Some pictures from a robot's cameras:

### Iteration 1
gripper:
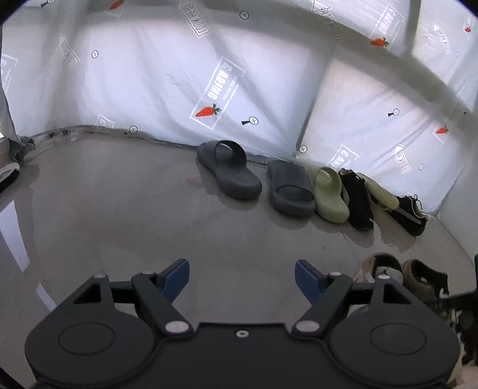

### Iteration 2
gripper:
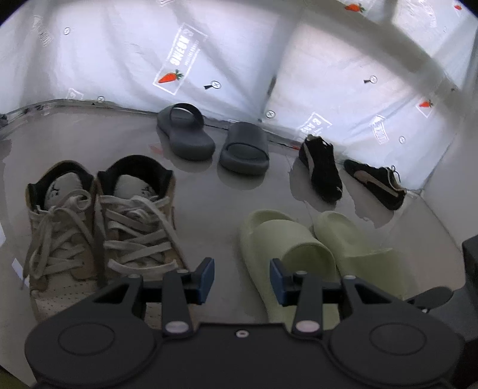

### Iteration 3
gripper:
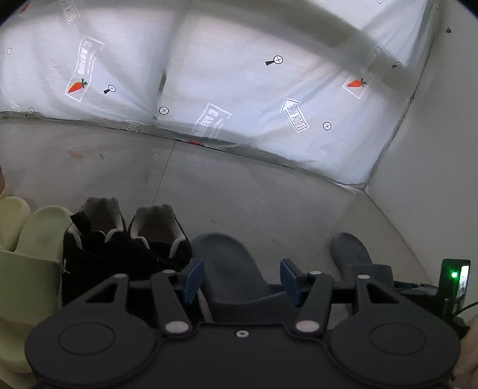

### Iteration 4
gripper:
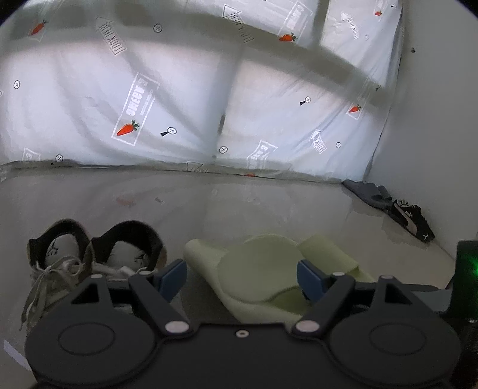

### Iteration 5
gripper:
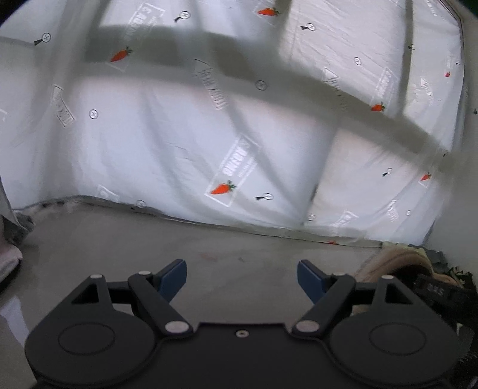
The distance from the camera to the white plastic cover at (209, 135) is 58.1 centimeters.
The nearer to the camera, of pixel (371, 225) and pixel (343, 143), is pixel (343, 143).
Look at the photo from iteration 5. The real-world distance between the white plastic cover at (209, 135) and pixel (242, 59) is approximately 23.4 centimeters.
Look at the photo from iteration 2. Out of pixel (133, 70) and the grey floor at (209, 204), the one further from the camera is pixel (133, 70).
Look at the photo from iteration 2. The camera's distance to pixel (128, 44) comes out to 45.6 centimeters.
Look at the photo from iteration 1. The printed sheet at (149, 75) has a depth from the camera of 54.0 centimeters.
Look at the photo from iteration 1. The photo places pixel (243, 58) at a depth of 52.5 centimeters.
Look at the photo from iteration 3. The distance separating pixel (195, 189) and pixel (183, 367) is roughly 45.3 centimeters.
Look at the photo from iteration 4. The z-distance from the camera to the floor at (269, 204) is 65.2 centimeters.
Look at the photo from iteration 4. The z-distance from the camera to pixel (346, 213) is 72.8 centimeters.
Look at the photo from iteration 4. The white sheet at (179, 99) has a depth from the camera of 59.6 centimeters.
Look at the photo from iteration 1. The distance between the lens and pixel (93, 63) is 49.3 centimeters.
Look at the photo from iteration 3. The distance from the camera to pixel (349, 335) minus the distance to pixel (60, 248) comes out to -16.4 centimeters.
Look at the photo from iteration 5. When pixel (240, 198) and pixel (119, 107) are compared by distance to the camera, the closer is pixel (119, 107).
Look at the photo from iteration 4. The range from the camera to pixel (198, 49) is 52.9 centimeters.
